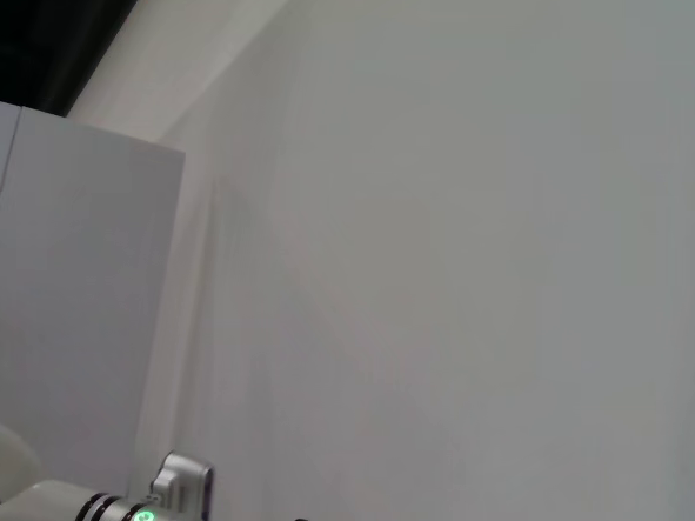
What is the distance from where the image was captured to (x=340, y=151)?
1267mm

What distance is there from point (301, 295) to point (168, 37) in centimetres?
172.5

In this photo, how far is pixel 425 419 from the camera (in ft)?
2.999

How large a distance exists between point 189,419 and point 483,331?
1004mm

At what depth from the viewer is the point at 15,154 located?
1.654 meters

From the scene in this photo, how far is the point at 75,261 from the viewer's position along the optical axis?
1679mm

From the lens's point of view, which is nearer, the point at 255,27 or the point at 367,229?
the point at 367,229

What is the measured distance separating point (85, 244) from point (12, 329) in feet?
0.815

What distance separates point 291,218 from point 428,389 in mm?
578

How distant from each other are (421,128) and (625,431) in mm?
551

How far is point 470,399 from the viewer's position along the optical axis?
0.847 metres

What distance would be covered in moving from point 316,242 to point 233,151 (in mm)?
587

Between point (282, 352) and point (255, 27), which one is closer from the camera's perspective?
point (282, 352)

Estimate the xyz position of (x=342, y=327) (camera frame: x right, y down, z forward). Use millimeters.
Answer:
(-8, 108, 1137)

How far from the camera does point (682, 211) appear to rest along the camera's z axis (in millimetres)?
660

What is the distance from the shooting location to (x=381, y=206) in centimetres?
111.0

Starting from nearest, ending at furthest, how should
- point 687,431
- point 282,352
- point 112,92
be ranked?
point 687,431 → point 282,352 → point 112,92

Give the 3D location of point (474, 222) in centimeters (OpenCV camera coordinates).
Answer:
(16.2, -4.8, 90.7)

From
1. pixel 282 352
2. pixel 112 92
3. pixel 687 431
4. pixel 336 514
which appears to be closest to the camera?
pixel 687 431

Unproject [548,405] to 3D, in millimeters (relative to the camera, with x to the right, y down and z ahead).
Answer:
(211, 152, 745)

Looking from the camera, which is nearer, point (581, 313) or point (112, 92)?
point (581, 313)

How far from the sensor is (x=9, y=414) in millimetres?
1564

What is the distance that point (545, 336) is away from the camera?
769mm
